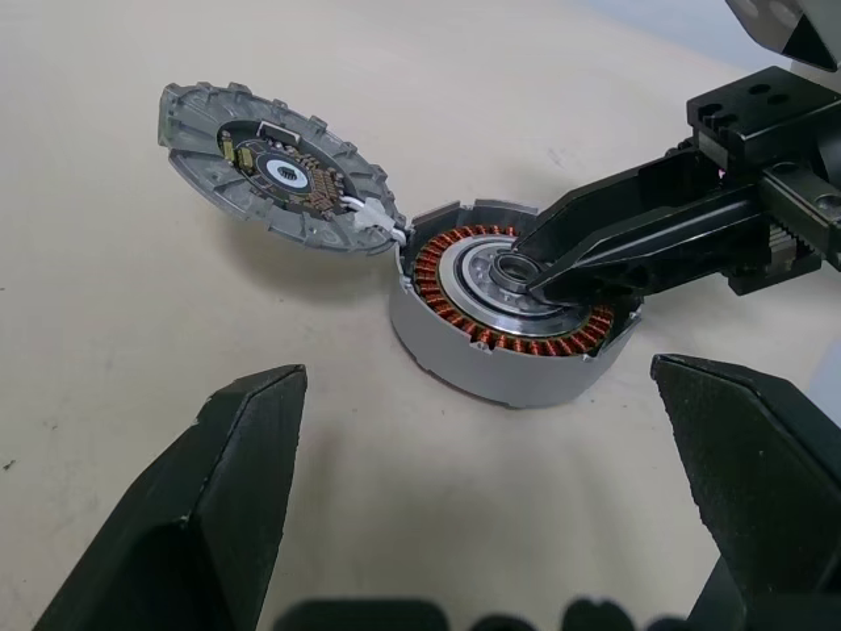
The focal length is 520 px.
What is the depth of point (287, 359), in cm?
16.9
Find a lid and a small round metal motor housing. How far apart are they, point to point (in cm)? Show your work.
Lid: pixel (270, 164), depth ~ 17.3 cm
Small round metal motor housing: pixel (515, 351), depth ~ 16.0 cm
Difference in the image plane ~ 10.1 cm
Depth difference = 17.3 - 16.0 = 1.3 cm
Distance = sqrt(difference in the image plane**2 + depth difference**2) = sqrt(10.1**2 + 1.3**2) = 10.2 cm
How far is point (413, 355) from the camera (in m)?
0.181
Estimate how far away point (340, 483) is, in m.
0.144
